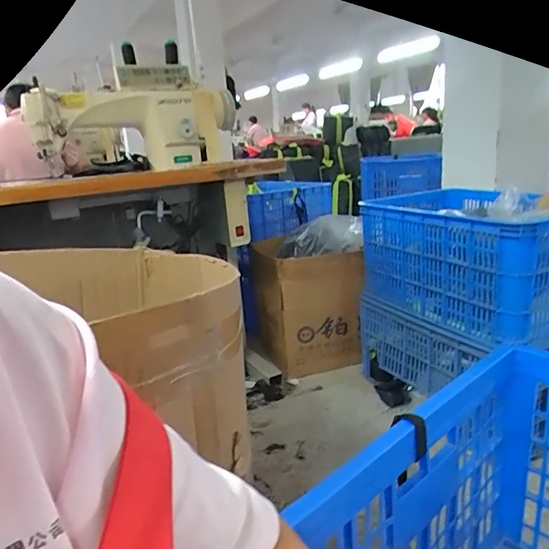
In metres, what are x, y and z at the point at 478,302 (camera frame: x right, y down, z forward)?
(0.478, 0.066, 1.096)

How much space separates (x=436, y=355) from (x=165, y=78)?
112.4 centimetres

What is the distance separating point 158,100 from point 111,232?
17.43 inches

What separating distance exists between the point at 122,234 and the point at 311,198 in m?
0.818

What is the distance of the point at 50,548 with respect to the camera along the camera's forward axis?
0.566ft

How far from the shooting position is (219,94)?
4.570ft

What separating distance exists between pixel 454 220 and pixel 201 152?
736 mm

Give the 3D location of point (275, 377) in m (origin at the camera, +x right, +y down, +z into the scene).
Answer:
(0.003, 0.330, 1.499)

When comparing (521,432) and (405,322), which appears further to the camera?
(405,322)

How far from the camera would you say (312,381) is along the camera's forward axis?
5.216ft

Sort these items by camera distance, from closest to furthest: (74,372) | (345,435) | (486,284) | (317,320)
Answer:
(74,372)
(486,284)
(345,435)
(317,320)

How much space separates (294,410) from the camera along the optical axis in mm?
1467

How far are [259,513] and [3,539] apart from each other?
15.1cm

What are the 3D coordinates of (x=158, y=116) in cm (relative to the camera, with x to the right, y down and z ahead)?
(-32.2, -44.0, 130.3)

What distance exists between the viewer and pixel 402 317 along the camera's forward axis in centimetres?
136.2

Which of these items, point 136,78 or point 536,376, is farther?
point 136,78

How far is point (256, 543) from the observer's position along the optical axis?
26.3cm

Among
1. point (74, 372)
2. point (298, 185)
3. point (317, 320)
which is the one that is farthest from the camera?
point (298, 185)

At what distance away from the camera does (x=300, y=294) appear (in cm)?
152.8

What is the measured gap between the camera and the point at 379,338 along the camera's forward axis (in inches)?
56.12

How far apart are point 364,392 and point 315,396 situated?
0.157 metres

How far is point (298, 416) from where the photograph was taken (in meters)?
1.432

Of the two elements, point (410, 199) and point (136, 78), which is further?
point (410, 199)
